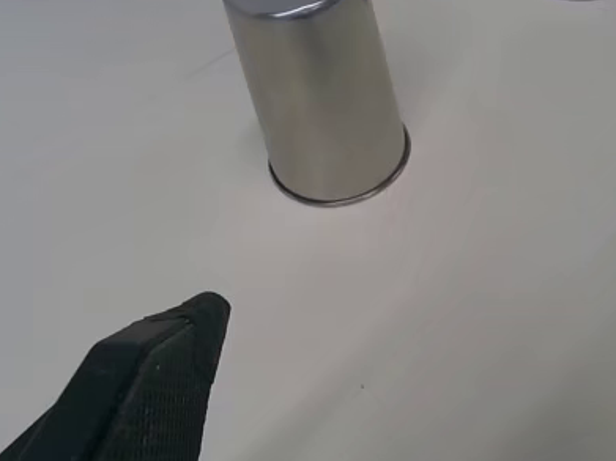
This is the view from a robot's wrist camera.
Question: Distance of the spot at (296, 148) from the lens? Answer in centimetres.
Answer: The spot at (296, 148) sits about 22.1 cm away.

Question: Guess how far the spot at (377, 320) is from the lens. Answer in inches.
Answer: About 7.8 in.

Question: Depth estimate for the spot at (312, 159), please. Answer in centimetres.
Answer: The depth is 22.3 cm.

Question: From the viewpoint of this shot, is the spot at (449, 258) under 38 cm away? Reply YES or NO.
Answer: YES

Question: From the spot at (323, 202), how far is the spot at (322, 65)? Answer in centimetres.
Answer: 5.7 cm

